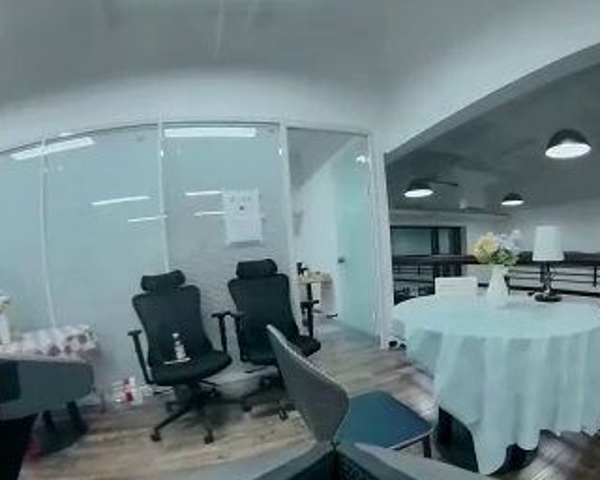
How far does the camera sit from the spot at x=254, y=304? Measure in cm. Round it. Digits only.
216
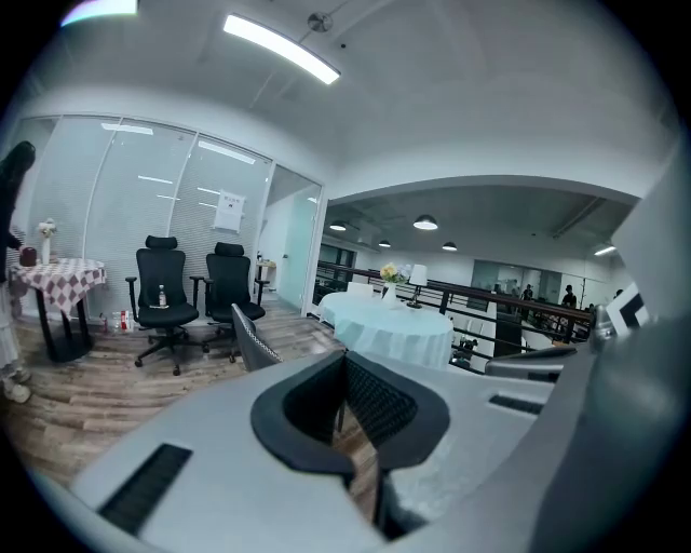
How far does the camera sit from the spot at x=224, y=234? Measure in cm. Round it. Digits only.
171
